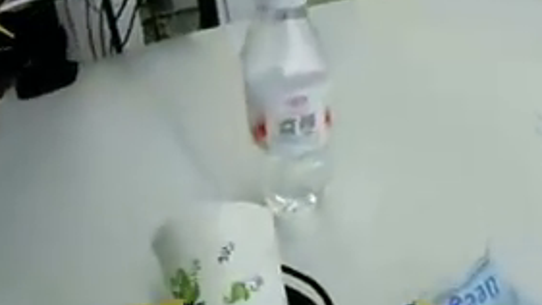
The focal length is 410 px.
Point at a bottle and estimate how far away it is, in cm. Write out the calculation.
Pixel: (282, 55)
Edge pixels: (245, 94), (325, 85)
Size in pixels = sqrt((325 - 245)^2 + (94 - 85)^2) = 81 px
Actual size ≈ 5.1 cm
Depth = focal length * actual size / size in pixels = 410 * 5.1 / 81 = 25.8 cm
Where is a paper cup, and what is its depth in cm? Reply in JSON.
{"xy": [218, 251], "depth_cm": 18.8}
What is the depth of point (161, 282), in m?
0.256
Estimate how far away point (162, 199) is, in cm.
32.4
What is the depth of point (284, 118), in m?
0.252
